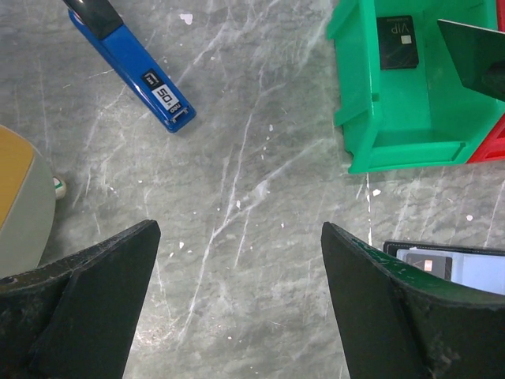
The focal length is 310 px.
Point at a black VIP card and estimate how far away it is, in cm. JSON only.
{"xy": [397, 35], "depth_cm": 32.5}
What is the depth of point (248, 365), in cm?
30.2
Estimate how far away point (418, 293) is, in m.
0.07
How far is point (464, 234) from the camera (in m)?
0.33
